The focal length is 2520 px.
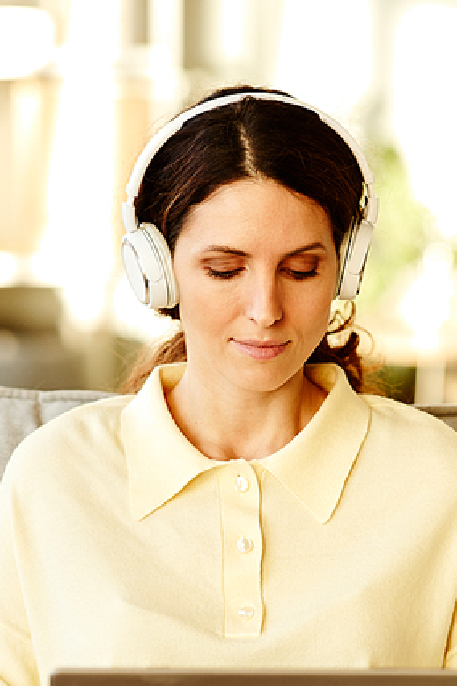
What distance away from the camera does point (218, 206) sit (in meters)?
2.39

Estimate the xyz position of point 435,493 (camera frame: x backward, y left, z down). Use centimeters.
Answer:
(-242, -20, 14)

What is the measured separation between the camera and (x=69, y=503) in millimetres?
2409

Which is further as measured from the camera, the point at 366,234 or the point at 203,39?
the point at 203,39

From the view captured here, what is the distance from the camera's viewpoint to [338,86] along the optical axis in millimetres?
7250

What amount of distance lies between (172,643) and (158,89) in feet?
15.4

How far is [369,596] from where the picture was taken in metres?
2.30

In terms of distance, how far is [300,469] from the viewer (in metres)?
2.42

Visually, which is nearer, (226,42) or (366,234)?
(366,234)

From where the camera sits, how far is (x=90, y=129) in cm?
693

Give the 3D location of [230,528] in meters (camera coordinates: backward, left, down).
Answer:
(-2.36, 0.00, 0.17)

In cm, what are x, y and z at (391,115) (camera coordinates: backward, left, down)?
(-732, -47, -66)

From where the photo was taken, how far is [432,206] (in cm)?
721

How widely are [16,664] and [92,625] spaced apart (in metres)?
0.12

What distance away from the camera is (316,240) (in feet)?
7.87

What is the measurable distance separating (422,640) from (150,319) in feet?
15.3

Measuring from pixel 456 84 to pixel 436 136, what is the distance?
0.53ft

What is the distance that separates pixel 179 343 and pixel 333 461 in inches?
19.2

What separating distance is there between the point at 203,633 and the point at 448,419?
62 centimetres

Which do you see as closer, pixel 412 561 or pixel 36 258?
pixel 412 561

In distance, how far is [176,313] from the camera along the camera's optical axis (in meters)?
2.72
